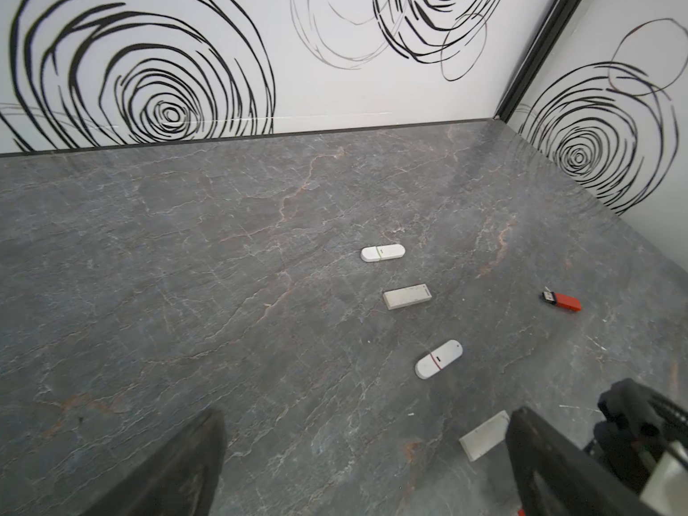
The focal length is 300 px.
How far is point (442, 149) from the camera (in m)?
0.587
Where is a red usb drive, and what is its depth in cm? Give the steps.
Position in the image: (564, 301)
Opposite edges: (543, 294), (581, 306)
Apparent size = sqrt((581 - 543)**2 + (306 - 294)**2) = 40 px
Real size ~ 5.4 cm
Distance = focal length * real size / apparent size = 300 * 5.4 / 40 = 40.5 cm
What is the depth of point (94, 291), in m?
0.265
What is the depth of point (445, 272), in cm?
38.8
